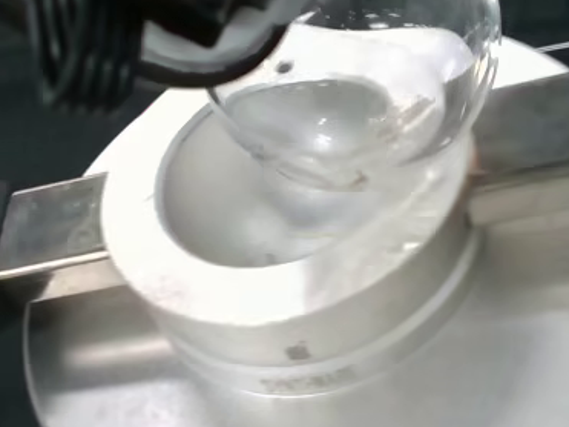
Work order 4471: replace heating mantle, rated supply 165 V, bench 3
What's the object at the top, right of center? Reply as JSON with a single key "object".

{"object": "round clear glass vessel"}

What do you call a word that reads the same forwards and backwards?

A palindrome

How far back from the lens is the point seen at (286, 272) (centimetres)?

17.4 cm

what is distance of point (6, 128) to the camera
In centimetres, please.

42.3 cm

Measure how far point (217, 301) and the point seen at (286, 272) are from each other. In centimetres, please.

1.4 cm

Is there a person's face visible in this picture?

No, no face.

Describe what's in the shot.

A round clear glass vessel sits over the opening of a white ring-shaped device on a shiny metallic surface, with a dark gripper part at the top left.

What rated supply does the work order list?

The work order lists a rated supply of 165 V.

